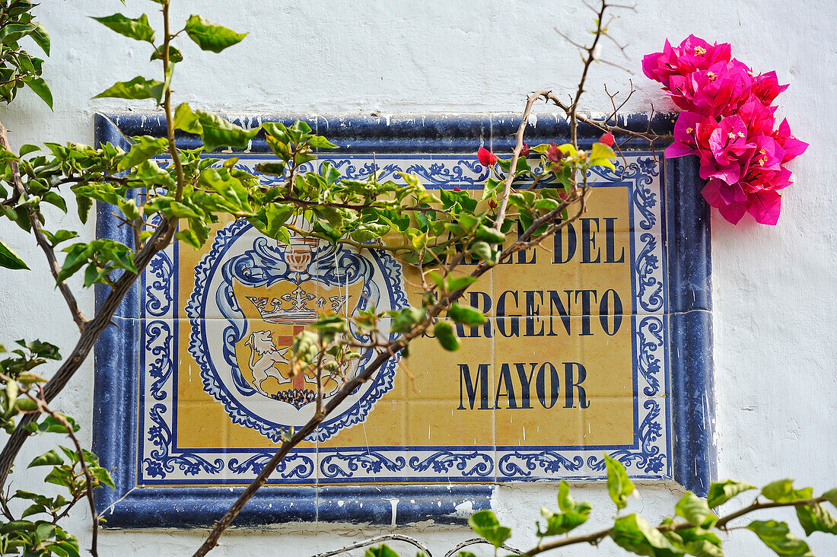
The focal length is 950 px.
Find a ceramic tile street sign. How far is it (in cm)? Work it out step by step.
Location: (427, 399)
Edges: (100, 396), (703, 320)
Apparent size = √((703 − 100)² + (396 − 320)²) = 608 px
True size ≈ 55.7 cm
Depth = focal length × true size / apparent size = 950 × 55.7 / 608 = 87.0 cm
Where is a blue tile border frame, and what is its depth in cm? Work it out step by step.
Location: (407, 498)
Edges: (97, 410), (708, 264)
Apparent size = √((708 − 97)² + (410 − 264)²) = 628 px
True size ≈ 57.3 cm
Depth = focal length × true size / apparent size = 950 × 57.3 / 628 = 86.7 cm
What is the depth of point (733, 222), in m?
0.870
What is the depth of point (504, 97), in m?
0.909
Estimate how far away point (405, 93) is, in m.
0.911
